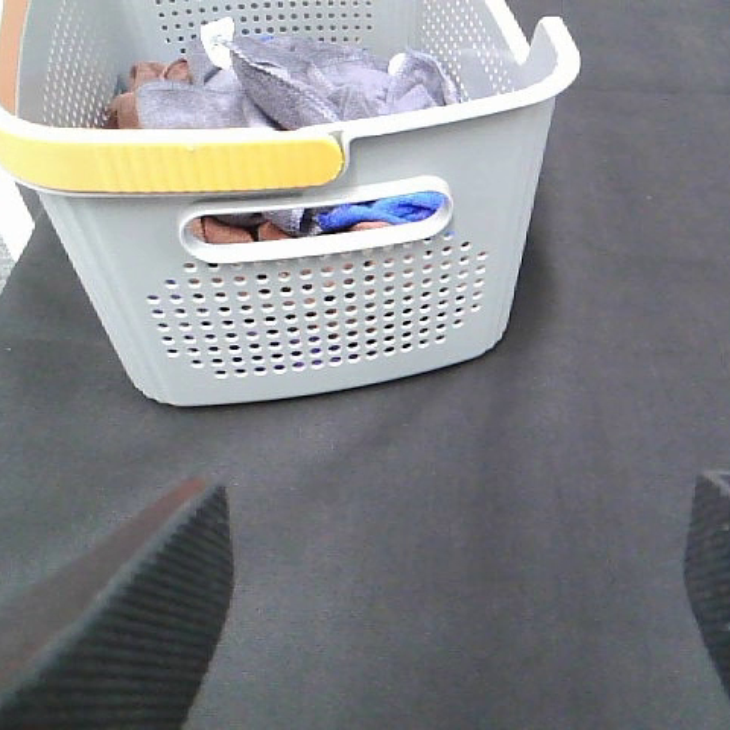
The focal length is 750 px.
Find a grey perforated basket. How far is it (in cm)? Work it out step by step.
Pixel: (236, 323)
Edge pixels: (43, 202), (533, 202)
Apparent size = 533 − 43 = 490 px
Physical size ≈ 22.4 cm
Distance = focal length × physical size ÷ apparent size = 750 × 22.4 ÷ 490 = 34.3 cm
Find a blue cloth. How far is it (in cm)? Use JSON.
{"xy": [405, 209], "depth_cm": 46.4}
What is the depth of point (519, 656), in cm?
35.4
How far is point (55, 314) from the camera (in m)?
0.480
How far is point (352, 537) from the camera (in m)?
0.390
